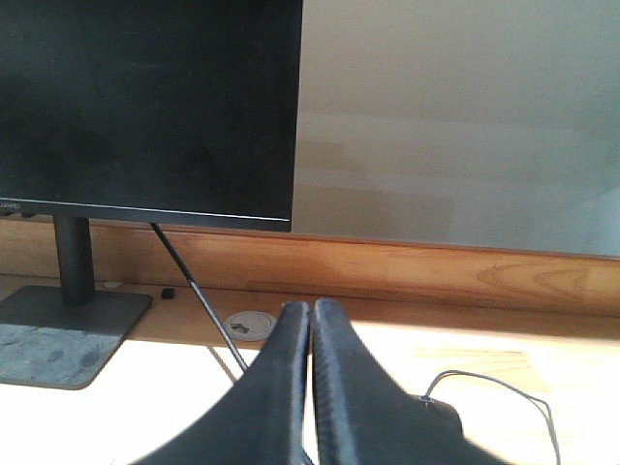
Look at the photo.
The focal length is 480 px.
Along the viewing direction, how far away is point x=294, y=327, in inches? 3.9 inches
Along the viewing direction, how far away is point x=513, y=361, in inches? 21.5 inches
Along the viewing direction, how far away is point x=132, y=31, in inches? 16.1 inches
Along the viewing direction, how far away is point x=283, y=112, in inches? 16.6 inches
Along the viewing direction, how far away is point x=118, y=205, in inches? 17.7 inches
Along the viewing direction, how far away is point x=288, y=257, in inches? 25.5 inches
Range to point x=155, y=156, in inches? 17.1 inches
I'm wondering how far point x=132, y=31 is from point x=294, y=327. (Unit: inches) 15.2 inches
